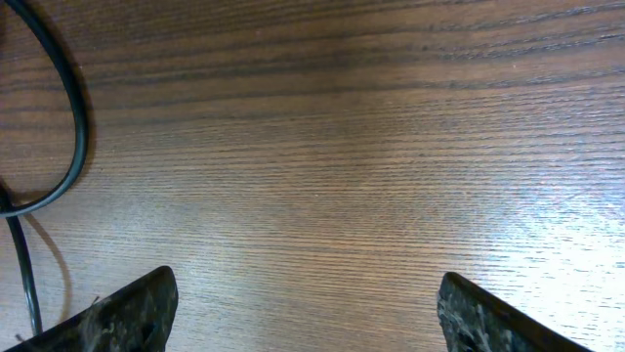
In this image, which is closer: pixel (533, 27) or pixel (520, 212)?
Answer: Pixel (533, 27)
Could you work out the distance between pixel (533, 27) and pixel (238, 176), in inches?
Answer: 5.2 in
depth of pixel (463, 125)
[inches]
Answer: 4.8 in
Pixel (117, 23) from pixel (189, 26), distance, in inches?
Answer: 1.6 in
